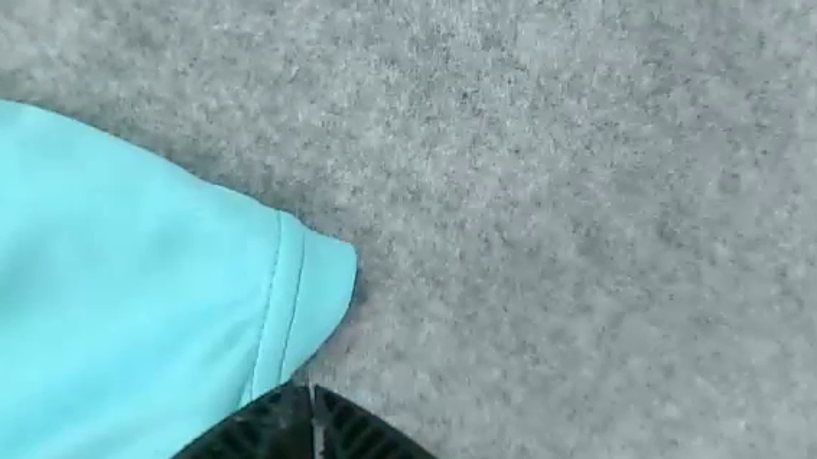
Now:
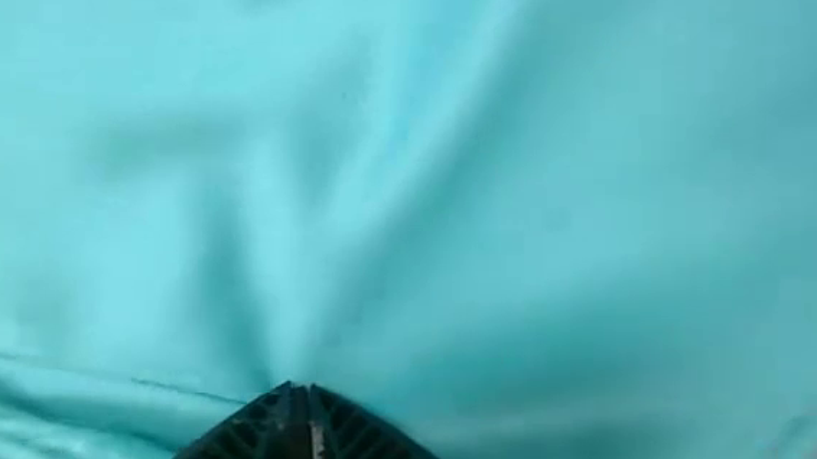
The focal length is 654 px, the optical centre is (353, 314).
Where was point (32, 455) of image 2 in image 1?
out of view
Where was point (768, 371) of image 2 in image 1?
hidden
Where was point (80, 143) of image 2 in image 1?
out of view
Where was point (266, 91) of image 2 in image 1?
out of view
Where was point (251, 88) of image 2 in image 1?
out of view
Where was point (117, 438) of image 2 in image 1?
out of view
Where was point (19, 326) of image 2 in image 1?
out of view
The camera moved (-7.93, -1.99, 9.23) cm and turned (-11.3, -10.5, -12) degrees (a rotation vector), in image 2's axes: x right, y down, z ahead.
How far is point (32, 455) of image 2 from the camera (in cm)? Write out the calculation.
Same point in image 1: out of view, so can't triangulate
Depth ≈ 13.5 cm
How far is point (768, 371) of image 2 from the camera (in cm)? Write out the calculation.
Same point in image 1: hidden, so can't triangulate
Depth ≈ 12.3 cm
